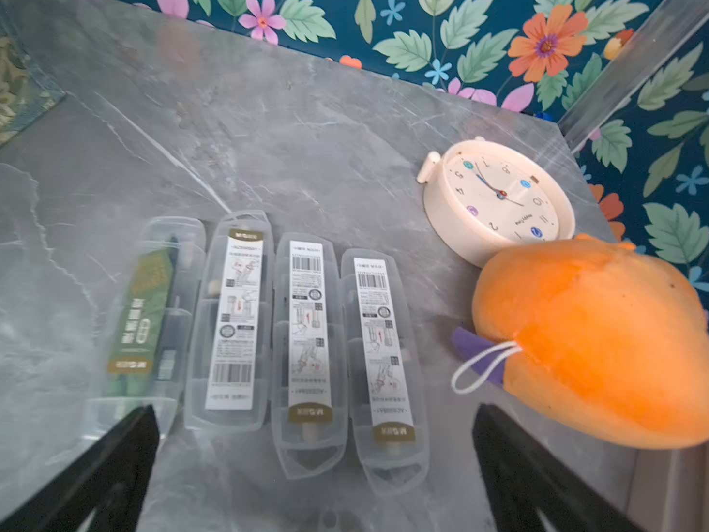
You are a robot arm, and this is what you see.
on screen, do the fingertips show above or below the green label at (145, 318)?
Below
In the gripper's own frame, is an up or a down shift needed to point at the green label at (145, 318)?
Down
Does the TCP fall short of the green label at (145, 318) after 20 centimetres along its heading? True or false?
False
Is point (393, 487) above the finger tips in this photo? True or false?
False
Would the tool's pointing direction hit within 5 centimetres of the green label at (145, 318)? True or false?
False
